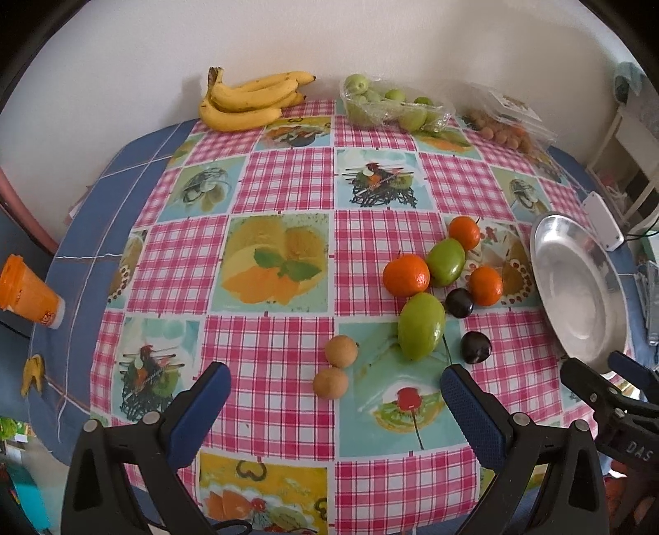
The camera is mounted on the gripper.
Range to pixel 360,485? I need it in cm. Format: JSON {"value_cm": 15.4}
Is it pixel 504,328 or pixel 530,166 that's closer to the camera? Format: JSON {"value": "pixel 504,328"}
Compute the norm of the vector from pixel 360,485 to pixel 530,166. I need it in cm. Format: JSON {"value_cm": 54.4}
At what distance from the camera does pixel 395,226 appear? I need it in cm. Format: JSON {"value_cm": 25.8}
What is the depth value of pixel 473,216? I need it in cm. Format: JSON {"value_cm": 26.7}
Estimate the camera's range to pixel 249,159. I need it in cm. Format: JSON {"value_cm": 31.4}
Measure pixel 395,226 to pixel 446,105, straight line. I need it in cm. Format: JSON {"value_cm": 27.1}
